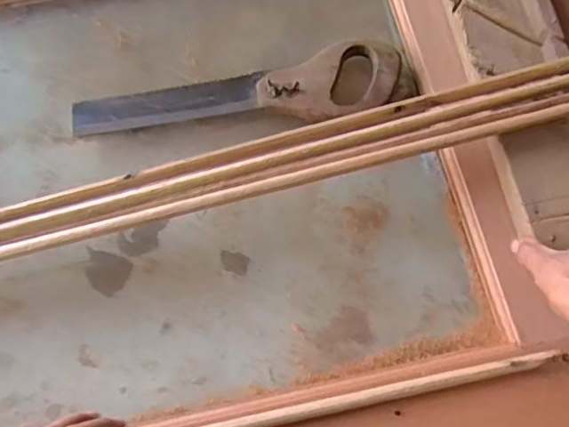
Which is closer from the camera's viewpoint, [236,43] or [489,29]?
[489,29]

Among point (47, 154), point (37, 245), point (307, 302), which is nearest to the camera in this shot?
point (37, 245)

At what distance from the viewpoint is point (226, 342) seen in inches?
21.62

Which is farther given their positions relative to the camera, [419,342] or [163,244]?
[163,244]

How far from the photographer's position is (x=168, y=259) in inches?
22.71

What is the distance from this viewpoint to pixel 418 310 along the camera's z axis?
560 mm

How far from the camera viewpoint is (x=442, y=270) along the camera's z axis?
1.870ft

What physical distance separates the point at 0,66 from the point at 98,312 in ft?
1.03

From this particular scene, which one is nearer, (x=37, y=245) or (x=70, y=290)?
(x=37, y=245)

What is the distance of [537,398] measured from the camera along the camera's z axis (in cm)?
49.7

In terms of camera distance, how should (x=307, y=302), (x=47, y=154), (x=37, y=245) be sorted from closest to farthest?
(x=37, y=245)
(x=307, y=302)
(x=47, y=154)

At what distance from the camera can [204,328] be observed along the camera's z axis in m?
0.55

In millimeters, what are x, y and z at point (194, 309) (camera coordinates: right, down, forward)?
(-90, 95, 557)

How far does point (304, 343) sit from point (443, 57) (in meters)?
0.34

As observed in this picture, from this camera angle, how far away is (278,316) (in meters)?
0.56

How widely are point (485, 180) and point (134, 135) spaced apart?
37.8cm

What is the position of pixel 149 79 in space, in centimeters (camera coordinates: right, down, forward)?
(-15.0, -14.9, 62.1)

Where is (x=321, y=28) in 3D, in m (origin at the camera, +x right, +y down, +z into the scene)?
(0.045, -0.226, 0.686)

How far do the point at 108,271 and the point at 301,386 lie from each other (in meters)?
0.23

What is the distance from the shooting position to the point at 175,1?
659mm

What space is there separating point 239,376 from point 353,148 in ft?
0.81

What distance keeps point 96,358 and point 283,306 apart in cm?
18.9

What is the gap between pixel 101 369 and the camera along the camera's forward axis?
1.773 ft
